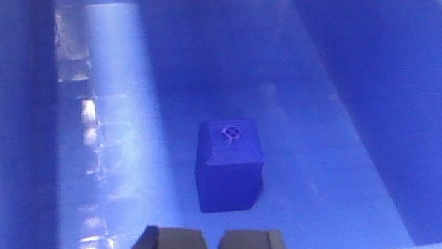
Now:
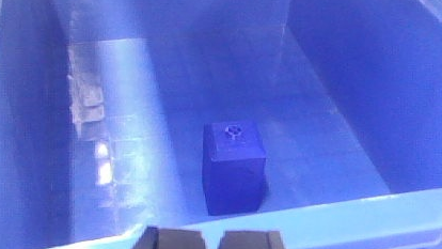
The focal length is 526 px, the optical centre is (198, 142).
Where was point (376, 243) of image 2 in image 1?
out of view
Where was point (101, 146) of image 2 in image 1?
[91, 130]
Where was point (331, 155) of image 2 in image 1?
[329, 147]
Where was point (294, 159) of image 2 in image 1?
[290, 151]
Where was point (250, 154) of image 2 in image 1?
[248, 158]
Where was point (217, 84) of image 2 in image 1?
[213, 61]
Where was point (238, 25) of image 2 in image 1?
out of view
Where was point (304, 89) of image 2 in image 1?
[304, 69]
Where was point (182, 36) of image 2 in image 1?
[176, 3]
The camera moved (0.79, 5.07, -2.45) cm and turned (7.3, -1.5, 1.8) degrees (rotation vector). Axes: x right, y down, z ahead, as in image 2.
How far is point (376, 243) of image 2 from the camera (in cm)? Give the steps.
Match in image 1: out of view, so can't triangulate
Depth by eye ~ 24.4 cm
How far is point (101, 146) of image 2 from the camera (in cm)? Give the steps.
Match in image 1: (91, 130)
Lens distortion: small
Without the rotation = (91, 130) rotated by (-7.3, 1.5, -1.8) degrees = (105, 200)
Parallax in y = 200 - 146 = 54 px
Pixels from centre = 200 - 142 = 58 px
Depth = (focal length * move down - pixels from centre * move ahead) / parallax = (526 * 5.07 - 58 * (-2.45)) / 54 = (2666.82 - (-142.1)) / 54 = 2808.92 / 54 = 52.0 cm
